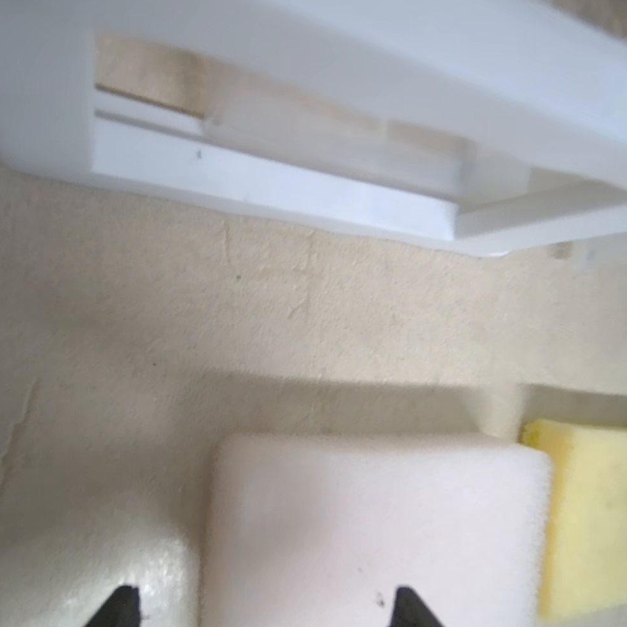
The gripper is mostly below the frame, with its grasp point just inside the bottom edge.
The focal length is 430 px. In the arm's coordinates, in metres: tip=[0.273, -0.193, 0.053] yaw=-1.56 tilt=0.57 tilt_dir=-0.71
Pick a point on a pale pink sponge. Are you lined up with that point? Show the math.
Pale pink sponge: at (368, 565)
Going straight down, the gripper lands at: (254, 586)
Offset right in the image ~ 0.031 m
Offset up in the image ~ 0.001 m
Image right, in the arm's axes = (cos(yaw), sin(yaw)) = (cos(-1.56), sin(-1.56)) = (0.011, -1.000)
Image up, in the arm's axes = (-sin(yaw), cos(yaw)) = (1.000, 0.011)
Move = offset right * image right + offset up * image up = 0.031 * (0.011, -1.000) + 0.001 * (1.000, 0.011) = (0.001, -0.031) m
Goal = tip + move = (0.273, -0.193) + (0.001, -0.031) = (0.274, -0.224) m
Distance to move = sqrt(0.001**2 + (-0.031)**2) = 0.031 m
Lined up (within 0.02 m)? 0.031 >= 0.02, so no
